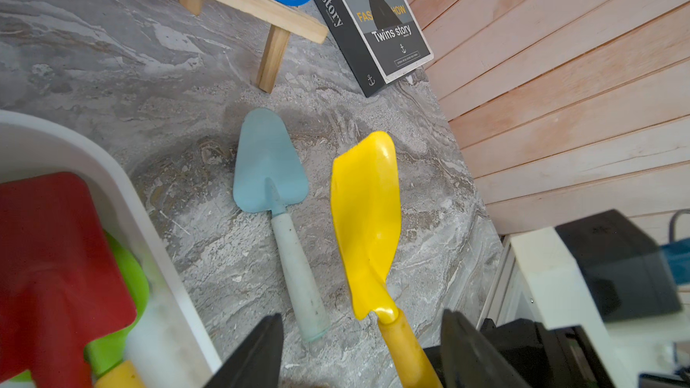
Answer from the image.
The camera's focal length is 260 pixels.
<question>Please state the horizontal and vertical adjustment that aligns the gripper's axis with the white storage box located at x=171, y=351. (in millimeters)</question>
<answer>The alignment correction needed for the white storage box located at x=171, y=351 in the gripper frame is 128 mm left and 89 mm down.</answer>
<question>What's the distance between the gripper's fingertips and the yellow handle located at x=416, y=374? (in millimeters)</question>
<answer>Something like 90 mm.</answer>
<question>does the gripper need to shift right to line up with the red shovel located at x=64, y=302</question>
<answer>no</answer>
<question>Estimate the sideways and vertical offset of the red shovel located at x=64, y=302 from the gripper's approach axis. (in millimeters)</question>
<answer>Aligning the claw with the red shovel located at x=64, y=302 in the gripper frame takes 165 mm left and 36 mm down.</answer>
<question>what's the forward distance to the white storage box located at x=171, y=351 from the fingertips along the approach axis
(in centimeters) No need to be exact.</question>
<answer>The white storage box located at x=171, y=351 is 4 cm ahead.</answer>
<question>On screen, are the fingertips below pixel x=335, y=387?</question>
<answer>No.</answer>
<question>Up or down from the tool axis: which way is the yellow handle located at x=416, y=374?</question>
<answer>For pointing at the yellow handle located at x=416, y=374, the required vertical shift in the tool frame is down.</answer>
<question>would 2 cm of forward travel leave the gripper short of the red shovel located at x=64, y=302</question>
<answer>yes</answer>
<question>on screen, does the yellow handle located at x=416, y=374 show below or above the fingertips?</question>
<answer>The yellow handle located at x=416, y=374 appears below the fingertips in the photo.</answer>
